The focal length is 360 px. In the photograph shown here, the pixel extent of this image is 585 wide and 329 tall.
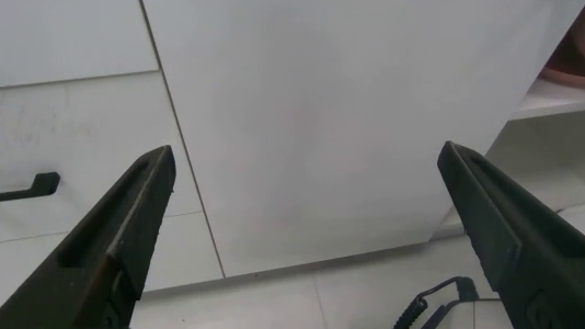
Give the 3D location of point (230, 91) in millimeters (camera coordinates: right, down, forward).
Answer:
(-58, -67, 337)

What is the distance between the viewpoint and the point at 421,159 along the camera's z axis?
0.503 m

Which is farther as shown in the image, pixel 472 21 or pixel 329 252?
pixel 329 252

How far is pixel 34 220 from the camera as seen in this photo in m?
0.420

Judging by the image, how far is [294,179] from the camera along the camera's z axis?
1.529ft

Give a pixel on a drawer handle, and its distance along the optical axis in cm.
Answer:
(1, 196), 35.0 cm

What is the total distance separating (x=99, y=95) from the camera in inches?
12.18

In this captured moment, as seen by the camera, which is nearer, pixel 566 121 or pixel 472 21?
pixel 472 21

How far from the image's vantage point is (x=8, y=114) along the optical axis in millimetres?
305

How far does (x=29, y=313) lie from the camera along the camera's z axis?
0.067 m

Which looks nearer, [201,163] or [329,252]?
[201,163]

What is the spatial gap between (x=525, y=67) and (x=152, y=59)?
15.35 inches

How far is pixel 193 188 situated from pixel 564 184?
31.09 inches

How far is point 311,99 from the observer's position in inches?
14.49

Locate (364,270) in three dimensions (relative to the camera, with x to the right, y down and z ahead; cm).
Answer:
(15.3, 22.7, 77.9)

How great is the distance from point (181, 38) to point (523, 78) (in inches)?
14.89

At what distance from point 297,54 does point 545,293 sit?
0.913ft

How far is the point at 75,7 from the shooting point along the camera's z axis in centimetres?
25.2
